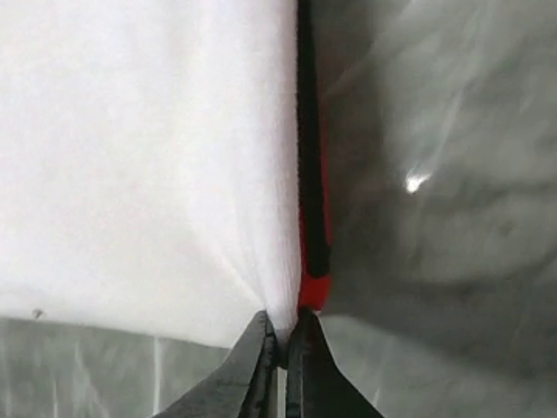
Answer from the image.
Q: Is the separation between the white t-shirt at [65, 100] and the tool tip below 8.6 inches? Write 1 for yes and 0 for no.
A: 1
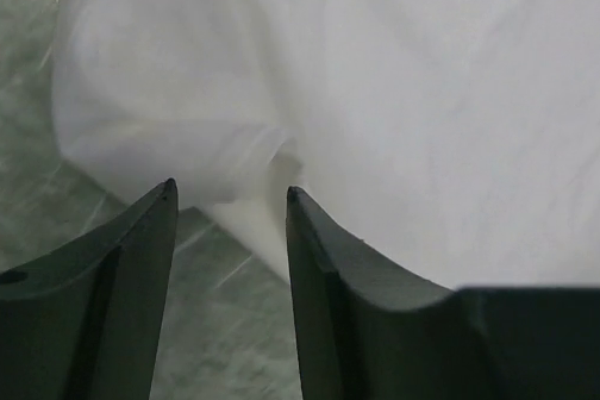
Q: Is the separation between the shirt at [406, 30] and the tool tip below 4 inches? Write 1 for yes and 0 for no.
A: 0
